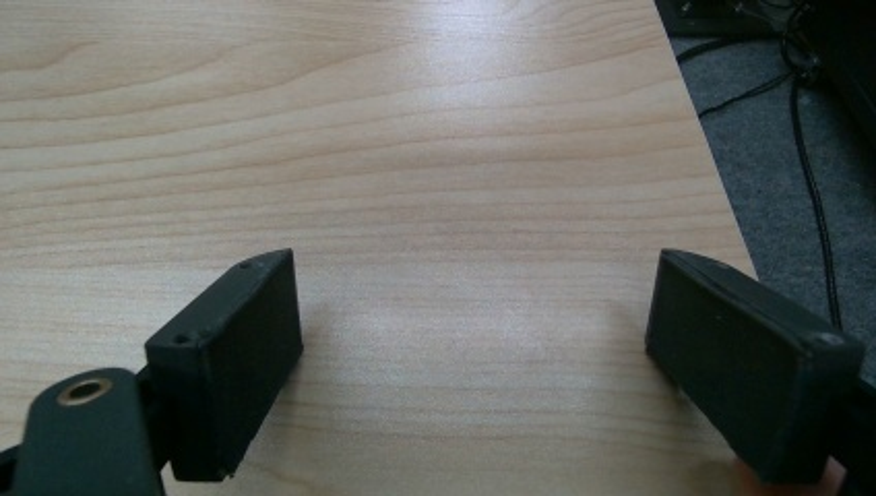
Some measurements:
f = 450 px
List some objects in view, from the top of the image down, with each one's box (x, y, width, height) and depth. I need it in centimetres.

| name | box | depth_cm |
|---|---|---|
| black cable | [781, 2, 37, 74] | 109.7 |
| black cable | [676, 37, 72, 27] | 111.4 |
| black cable | [789, 76, 54, 253] | 100.6 |
| black electronic device | [0, 250, 304, 246] | 6.9 |
| black electronic device | [647, 250, 229, 244] | 6.9 |

